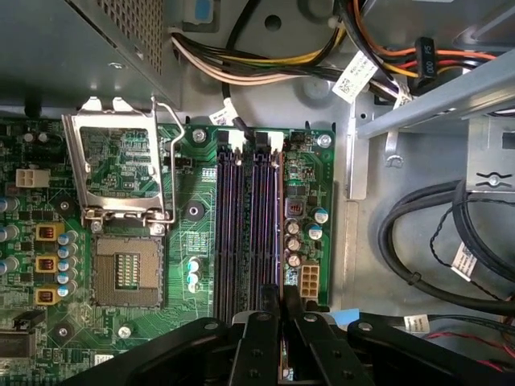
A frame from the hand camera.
The estimated distance from the open CPU socket near (121, 273) to the ram near (279, 230) is 10 centimetres.
Width-wise, the open CPU socket near (121, 273) comes in at 4 centimetres.
